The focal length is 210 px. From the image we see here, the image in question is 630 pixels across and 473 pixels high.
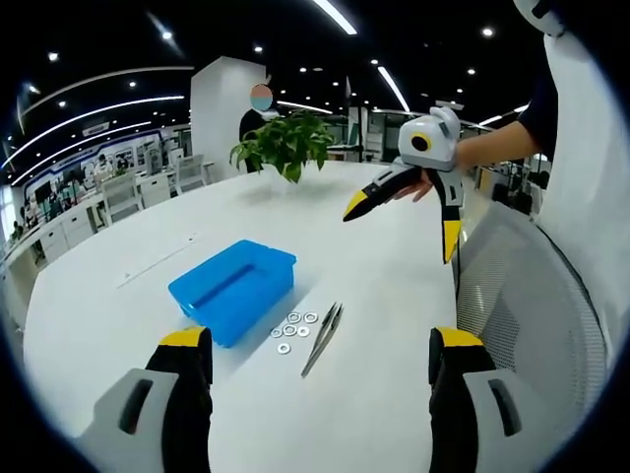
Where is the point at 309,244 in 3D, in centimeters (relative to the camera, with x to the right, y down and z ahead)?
(-2.1, 1.7, 45.3)

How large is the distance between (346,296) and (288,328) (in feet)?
0.339

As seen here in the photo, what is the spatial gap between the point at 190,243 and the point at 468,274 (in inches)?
25.06

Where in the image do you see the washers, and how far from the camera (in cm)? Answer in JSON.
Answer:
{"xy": [294, 329], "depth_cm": 25.0}

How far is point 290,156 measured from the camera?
0.703 metres

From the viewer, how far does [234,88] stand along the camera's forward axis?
98.69 inches

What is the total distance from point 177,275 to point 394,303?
39.8 cm

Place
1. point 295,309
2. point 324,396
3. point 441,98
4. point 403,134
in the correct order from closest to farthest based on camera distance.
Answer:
point 324,396 → point 403,134 → point 295,309 → point 441,98

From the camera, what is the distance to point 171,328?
22.4cm

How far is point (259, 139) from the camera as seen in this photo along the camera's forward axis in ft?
2.277

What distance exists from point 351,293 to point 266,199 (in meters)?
0.561

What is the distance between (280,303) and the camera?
0.295 m

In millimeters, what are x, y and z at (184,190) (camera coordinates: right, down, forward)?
(-1818, -627, 2330)

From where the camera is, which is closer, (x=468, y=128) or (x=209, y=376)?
(x=209, y=376)

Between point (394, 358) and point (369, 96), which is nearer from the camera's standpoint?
point (394, 358)

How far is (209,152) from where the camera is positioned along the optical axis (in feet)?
9.297

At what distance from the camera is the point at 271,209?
0.665 meters

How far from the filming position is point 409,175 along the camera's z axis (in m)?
0.268
